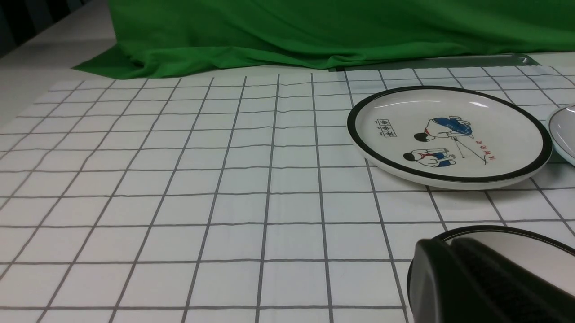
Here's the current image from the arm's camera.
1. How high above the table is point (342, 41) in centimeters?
Approximately 2.7 centimeters
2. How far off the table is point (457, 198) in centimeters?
Approximately 0.0 centimeters
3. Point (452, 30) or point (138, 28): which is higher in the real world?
Point (138, 28)
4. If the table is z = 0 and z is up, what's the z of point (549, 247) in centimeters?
Approximately 5.2 centimeters
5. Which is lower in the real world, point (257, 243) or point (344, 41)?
Point (257, 243)
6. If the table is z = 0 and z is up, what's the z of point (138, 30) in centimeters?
Approximately 5.4 centimeters
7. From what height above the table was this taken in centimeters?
Approximately 22.9 centimeters
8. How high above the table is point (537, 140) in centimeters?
Approximately 1.9 centimeters
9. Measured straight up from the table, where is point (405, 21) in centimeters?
Approximately 5.2 centimeters
